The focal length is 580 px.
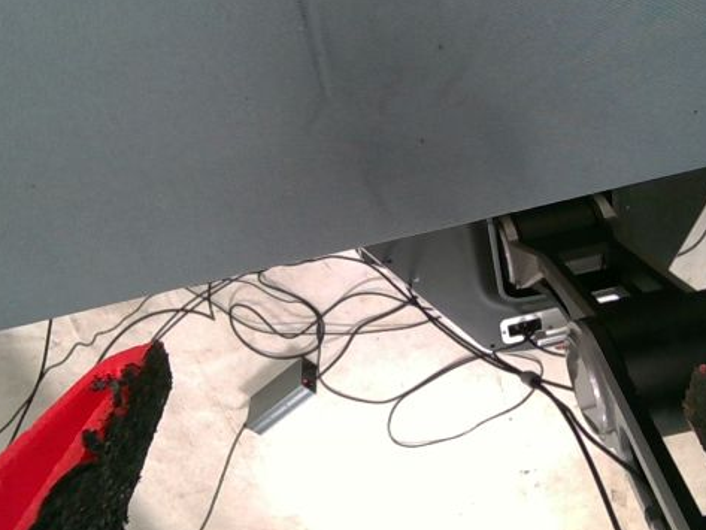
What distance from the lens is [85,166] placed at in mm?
231

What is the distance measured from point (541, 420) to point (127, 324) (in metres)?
1.06

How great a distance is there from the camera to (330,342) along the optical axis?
4.470 ft

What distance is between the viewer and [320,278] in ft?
4.14

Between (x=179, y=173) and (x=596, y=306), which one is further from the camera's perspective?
(x=596, y=306)

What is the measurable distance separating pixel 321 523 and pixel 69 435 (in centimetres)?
182.5

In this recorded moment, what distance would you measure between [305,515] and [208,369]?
2.010 feet

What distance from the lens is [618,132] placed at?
231 mm

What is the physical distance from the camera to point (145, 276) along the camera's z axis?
260 millimetres

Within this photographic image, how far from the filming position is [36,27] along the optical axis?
7.91 inches

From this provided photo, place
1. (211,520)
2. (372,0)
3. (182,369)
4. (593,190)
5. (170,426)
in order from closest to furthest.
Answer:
(372,0), (593,190), (182,369), (170,426), (211,520)

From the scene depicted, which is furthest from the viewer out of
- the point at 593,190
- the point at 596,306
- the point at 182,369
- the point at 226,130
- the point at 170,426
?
the point at 170,426

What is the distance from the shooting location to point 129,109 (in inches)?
8.60

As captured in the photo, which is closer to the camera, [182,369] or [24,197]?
[24,197]

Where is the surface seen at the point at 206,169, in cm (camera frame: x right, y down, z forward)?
(-5.9, -3.9, 23.4)

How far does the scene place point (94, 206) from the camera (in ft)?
0.79

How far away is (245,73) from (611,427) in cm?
44.7

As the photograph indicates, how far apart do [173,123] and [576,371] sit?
0.49 metres

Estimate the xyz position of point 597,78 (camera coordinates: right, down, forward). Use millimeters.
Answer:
(95, -73, 218)

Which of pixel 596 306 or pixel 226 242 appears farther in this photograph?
pixel 596 306

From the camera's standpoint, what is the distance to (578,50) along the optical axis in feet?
0.70

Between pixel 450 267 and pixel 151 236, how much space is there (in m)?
0.72

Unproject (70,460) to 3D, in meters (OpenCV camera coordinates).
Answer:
(-0.034, 0.023, 0.072)
